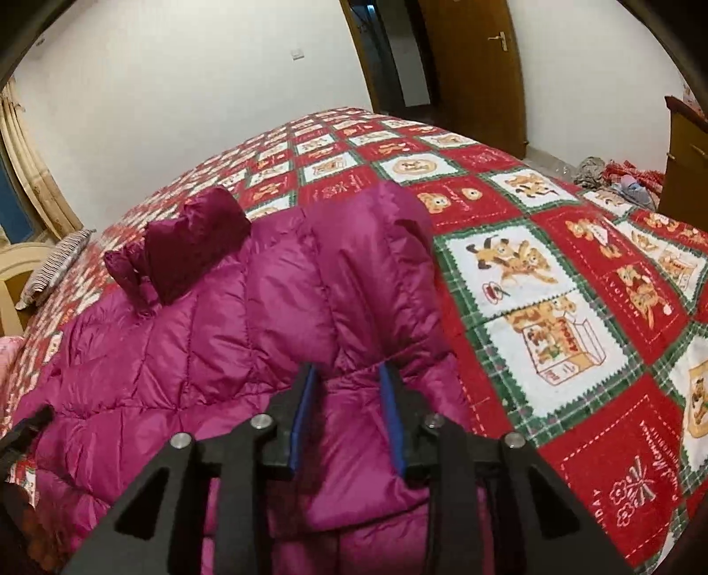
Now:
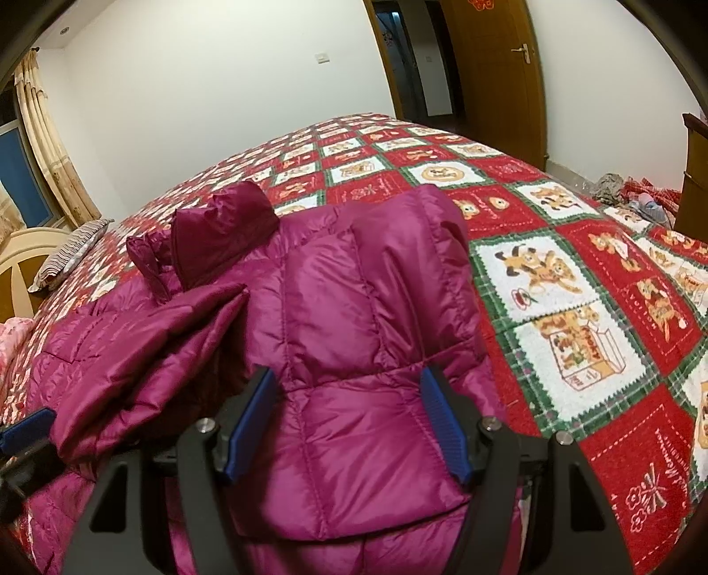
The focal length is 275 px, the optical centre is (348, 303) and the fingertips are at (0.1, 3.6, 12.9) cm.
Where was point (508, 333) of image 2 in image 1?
[479, 329]
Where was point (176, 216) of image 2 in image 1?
[149, 229]
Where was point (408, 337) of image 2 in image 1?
[364, 339]
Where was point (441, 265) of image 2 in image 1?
[396, 265]
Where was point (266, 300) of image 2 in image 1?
[231, 307]
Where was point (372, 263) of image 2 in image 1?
[329, 266]
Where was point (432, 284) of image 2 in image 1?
[385, 285]
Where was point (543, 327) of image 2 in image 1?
[515, 321]
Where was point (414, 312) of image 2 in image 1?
[371, 313]
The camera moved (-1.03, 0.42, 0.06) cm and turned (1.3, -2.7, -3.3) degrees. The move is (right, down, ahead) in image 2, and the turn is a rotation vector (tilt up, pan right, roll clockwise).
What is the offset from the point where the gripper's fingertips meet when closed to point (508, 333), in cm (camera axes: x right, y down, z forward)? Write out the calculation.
Same point in image 1: (479, 329)
Lens distortion: too large to triangulate
Depth ~ 11.7 cm
Right of the camera ~ 7.8 cm
Down from the camera ~ 1.5 cm
From the fingertips = (right, down, depth) - fingertips = (7.8, 1.5, 11.7) - (0.1, 3.6, 12.9) = (7.7, -2.1, -1.2) cm
Is that point where the fingertips would close? no
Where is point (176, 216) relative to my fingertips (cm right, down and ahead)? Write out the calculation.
Same point in image 1: (149, 229)
Lens distortion: too large to triangulate
Depth ~ 15.7 cm
Right of the camera ~ -11.9 cm
Down from the camera ~ -6.0 cm
From the fingertips = (right, down, depth) - fingertips = (-11.9, -6.0, 15.7) - (0.1, 3.6, 12.9) = (-12.0, -9.6, 2.8) cm
Is that point where the fingertips would close? no
